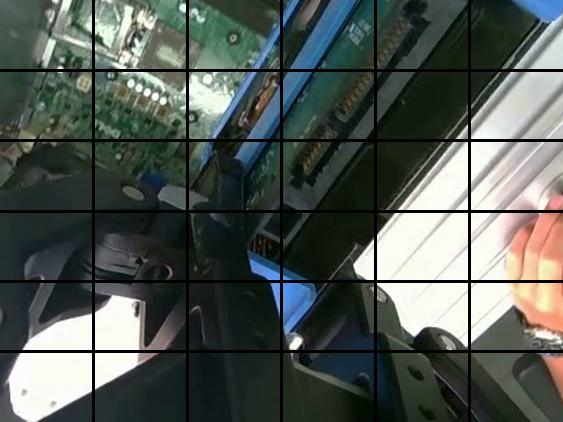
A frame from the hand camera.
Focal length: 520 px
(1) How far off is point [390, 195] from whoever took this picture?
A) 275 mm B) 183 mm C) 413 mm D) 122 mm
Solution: D
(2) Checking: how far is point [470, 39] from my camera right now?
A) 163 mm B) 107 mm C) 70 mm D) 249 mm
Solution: B
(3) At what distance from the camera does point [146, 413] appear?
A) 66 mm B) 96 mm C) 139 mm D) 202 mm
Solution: A
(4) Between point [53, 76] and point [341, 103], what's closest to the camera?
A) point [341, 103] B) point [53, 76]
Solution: A
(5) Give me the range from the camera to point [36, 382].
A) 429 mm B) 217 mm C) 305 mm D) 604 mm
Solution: D
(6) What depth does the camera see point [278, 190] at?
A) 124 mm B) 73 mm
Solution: A
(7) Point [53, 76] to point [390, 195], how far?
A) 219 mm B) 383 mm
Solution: B
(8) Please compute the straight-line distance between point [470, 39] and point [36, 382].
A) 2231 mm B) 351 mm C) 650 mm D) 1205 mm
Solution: C
